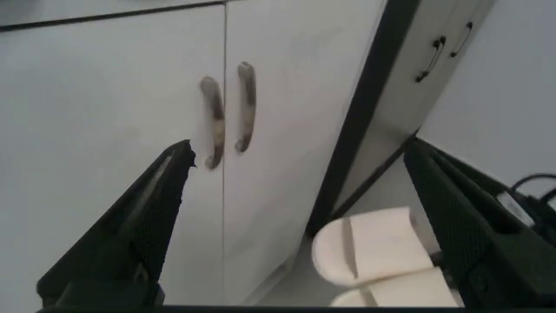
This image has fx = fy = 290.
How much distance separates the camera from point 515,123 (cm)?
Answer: approx. 108.4 cm
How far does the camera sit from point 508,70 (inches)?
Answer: approx. 40.8 in
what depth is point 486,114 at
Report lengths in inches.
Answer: approx. 44.9 in
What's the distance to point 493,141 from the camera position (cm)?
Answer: approx. 115.7 cm
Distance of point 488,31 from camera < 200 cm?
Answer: yes
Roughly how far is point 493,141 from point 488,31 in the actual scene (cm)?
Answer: approx. 43.0 cm
